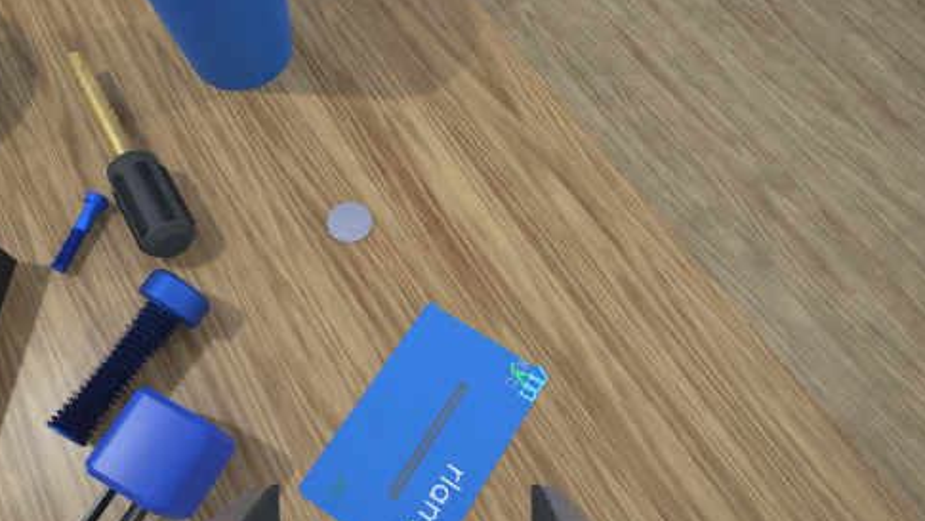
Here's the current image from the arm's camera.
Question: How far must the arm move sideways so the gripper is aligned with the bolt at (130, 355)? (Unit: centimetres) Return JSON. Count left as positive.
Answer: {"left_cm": 10.1}

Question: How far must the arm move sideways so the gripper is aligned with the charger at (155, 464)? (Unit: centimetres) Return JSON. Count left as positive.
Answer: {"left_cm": 7.9}

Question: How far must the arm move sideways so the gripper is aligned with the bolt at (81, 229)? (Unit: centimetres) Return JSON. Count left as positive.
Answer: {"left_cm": 13.6}

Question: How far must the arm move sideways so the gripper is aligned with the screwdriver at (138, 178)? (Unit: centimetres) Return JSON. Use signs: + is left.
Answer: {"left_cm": 10.9}

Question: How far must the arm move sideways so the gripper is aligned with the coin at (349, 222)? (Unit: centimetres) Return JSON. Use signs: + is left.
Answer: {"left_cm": 2.9}

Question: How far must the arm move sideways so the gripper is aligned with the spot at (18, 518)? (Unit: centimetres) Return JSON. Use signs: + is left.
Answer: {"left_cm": 13.8}

